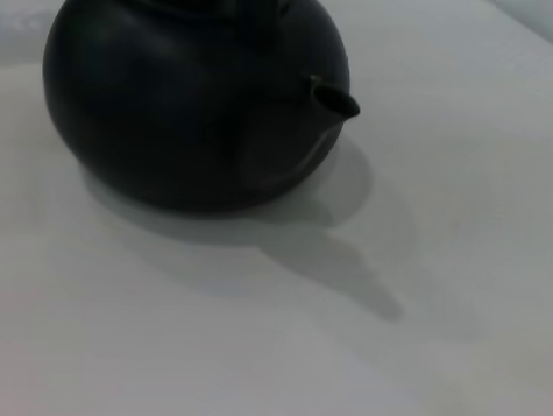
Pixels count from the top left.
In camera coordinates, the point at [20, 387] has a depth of 22.2 cm.
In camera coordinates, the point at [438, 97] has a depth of 41.4 cm.
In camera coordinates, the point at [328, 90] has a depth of 22.1 cm.
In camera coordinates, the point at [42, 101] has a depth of 36.1 cm.
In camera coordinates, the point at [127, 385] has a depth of 22.6 cm.
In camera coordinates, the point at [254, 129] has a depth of 25.3 cm.
